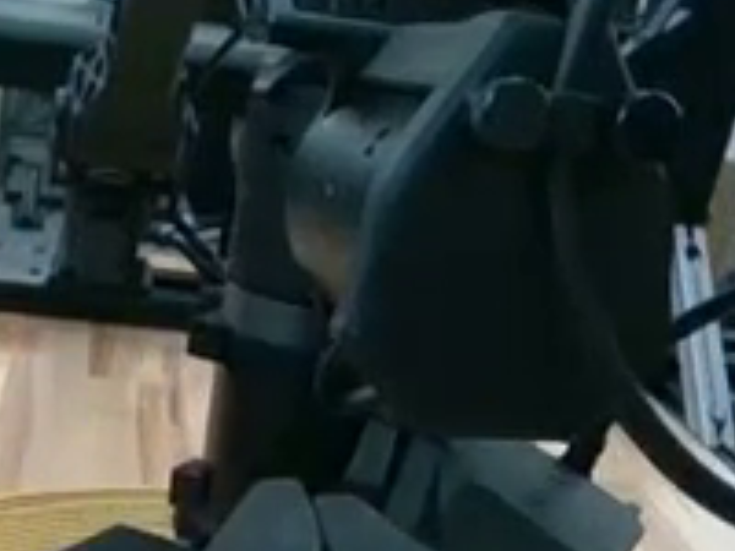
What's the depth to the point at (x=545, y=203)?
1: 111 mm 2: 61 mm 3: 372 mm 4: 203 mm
4
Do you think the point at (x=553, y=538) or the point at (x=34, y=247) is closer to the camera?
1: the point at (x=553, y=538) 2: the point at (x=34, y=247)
1
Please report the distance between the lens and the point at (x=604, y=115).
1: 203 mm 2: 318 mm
1
